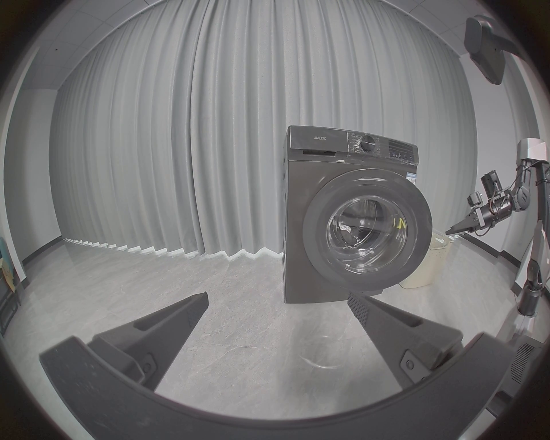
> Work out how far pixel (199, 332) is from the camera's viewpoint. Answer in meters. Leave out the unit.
0.557
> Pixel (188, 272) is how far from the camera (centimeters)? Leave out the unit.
98.1
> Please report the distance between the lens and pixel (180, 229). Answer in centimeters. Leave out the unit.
110.4
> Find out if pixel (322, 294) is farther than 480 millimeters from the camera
yes
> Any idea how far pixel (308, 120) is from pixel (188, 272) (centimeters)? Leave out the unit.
138.8
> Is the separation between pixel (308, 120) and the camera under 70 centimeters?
no
